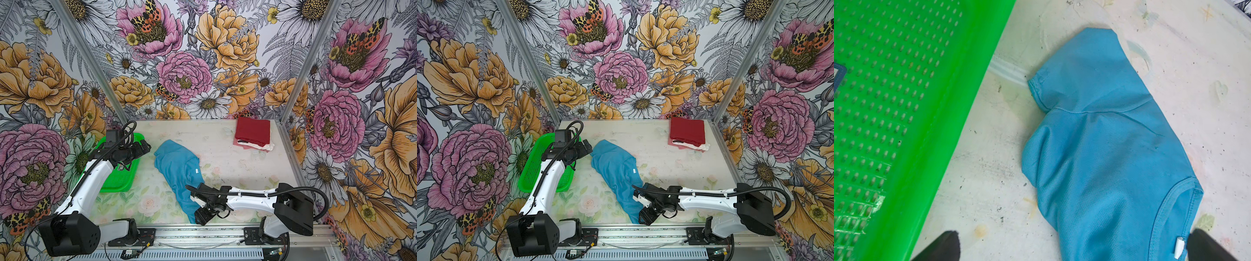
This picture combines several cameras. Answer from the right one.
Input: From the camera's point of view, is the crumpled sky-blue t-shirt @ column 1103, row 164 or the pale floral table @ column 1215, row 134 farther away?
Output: pale floral table
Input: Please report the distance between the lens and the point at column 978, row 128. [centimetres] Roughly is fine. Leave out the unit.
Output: 27
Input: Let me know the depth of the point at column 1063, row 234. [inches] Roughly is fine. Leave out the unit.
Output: 10
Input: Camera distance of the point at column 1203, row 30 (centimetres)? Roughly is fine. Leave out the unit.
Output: 38
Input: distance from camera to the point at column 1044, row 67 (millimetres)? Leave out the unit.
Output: 289
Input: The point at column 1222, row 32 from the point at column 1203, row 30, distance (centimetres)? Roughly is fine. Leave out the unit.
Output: 5
